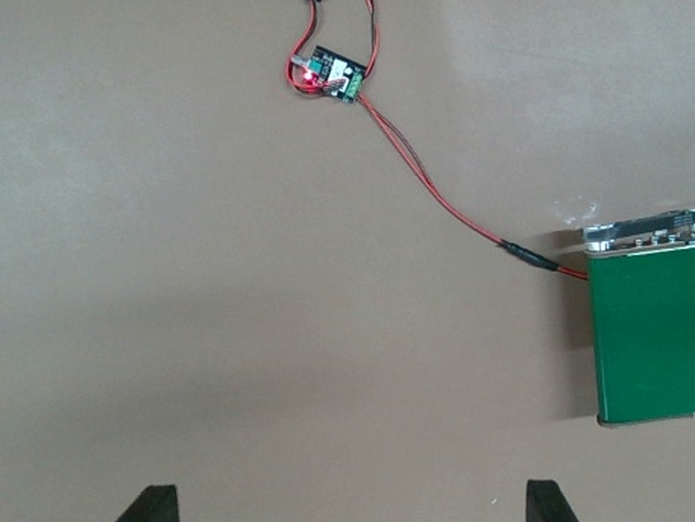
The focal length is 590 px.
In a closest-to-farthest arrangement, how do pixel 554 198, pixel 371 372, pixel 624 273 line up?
pixel 624 273 → pixel 554 198 → pixel 371 372

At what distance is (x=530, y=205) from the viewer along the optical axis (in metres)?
0.543

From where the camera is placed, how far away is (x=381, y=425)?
583mm

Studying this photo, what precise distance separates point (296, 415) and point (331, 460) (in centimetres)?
5.9

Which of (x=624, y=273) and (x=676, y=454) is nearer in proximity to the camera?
(x=624, y=273)

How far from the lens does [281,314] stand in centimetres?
57.3

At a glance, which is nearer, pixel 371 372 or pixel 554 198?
pixel 554 198

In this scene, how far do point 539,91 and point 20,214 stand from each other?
0.496 meters

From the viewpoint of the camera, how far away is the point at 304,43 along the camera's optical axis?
0.534 meters

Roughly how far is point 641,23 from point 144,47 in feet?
1.469

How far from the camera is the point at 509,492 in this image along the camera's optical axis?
58.6 centimetres

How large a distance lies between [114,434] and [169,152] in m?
0.286

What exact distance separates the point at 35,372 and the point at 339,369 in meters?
0.298

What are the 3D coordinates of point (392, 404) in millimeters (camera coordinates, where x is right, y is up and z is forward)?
(45, -142, 579)

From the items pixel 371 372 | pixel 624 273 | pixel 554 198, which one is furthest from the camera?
pixel 371 372

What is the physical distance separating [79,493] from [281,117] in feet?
1.413

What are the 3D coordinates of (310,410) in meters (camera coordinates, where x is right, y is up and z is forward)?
(-0.036, -0.149, 0.585)

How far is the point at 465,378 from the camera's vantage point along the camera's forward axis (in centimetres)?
57.1

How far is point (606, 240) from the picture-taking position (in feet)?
1.575

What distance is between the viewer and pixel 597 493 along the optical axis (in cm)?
58.0

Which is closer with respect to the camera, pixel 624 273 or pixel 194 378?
pixel 624 273

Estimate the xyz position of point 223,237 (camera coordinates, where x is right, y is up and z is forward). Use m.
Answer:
(-0.116, 0.022, 0.566)

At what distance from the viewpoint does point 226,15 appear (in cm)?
53.6
